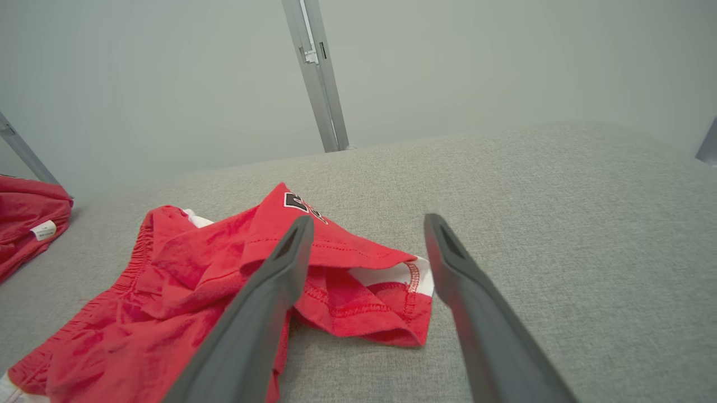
Prompt: distance camera pixel (190, 153)
Round it.
Response: about 81 centimetres

Prompt: Estimate the real-world distance between pixel (54, 253) and the post at (316, 73). Round it.
Response: about 58 centimetres

Prompt: Pixel (473, 87) and pixel (532, 291): distance? Round it.
Response: about 60 centimetres

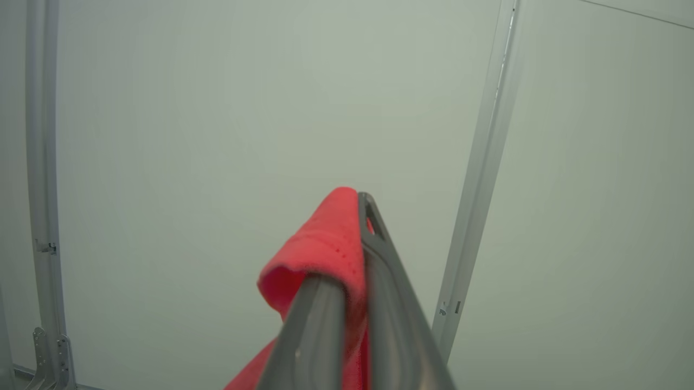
Prompt: distance camera the pale wall at (217, 108)
Round it.
Response: about 56 centimetres

Prompt: Estimate the real-world distance between pixel (203, 214) and pixel (483, 235). Round it.
Response: about 66 centimetres

Prompt: Pixel (110, 78) and the pale wall at (217, 108): distance? Round it.
Response: about 24 centimetres

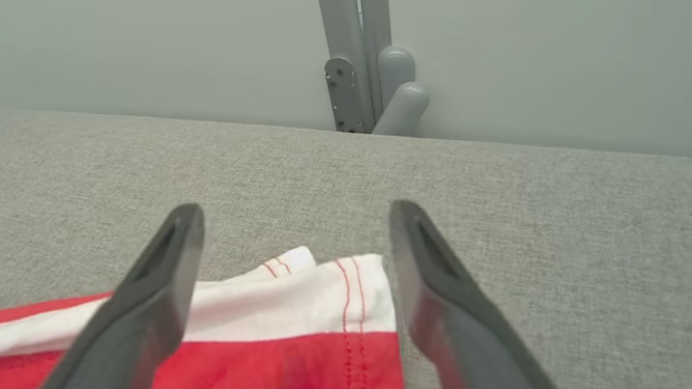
Prompt: distance camera pixel (524, 179)
Round it.
Response: about 23 centimetres

Prompt: Estimate the real-world distance between pixel (524, 179) and pixel (152, 161). Round it.
Response: about 20 centimetres

Prompt: Pixel (570, 103) and pixel (587, 31): distance? Round it.
Response: about 8 centimetres

